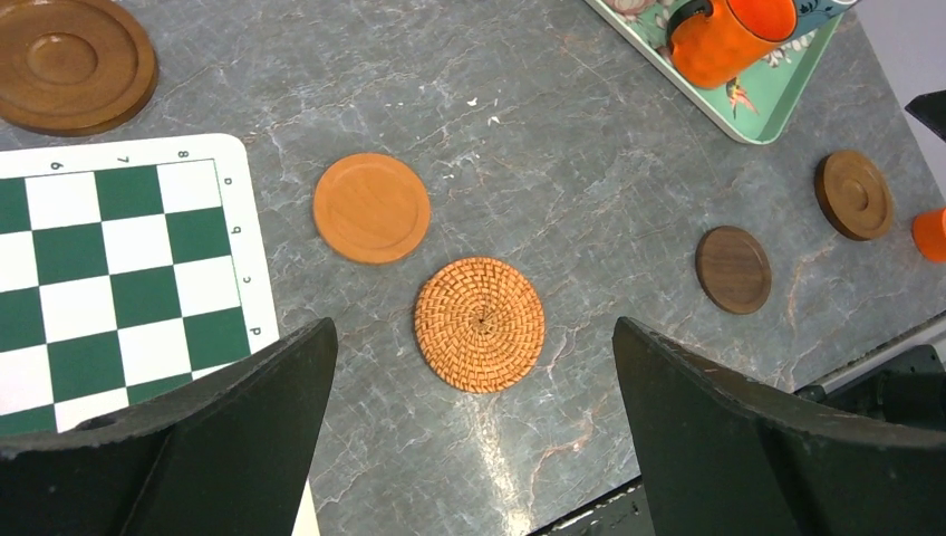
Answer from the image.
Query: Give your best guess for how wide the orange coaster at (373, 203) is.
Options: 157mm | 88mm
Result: 88mm
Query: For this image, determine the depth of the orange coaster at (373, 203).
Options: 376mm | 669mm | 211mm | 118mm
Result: 376mm
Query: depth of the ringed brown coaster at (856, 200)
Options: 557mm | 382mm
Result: 557mm
